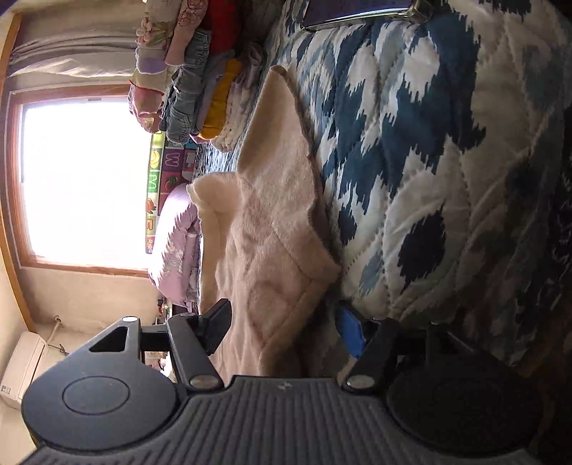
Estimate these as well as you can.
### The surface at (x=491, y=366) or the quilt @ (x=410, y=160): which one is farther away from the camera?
Between the surface at (x=491, y=366) and the quilt @ (x=410, y=160), the greater distance from the camera belongs to the quilt @ (x=410, y=160).

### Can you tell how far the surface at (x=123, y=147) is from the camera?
From the viewpoint of this photo, the surface at (x=123, y=147) is 168.2 cm away.

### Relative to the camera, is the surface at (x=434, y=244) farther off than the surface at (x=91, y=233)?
No

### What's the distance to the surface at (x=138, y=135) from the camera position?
From the viewpoint of this photo, the surface at (x=138, y=135) is 168.9 cm away.

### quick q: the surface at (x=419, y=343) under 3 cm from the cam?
No

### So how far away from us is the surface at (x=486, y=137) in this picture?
Seen from the camera, the surface at (x=486, y=137) lies at a depth of 7.8 cm.

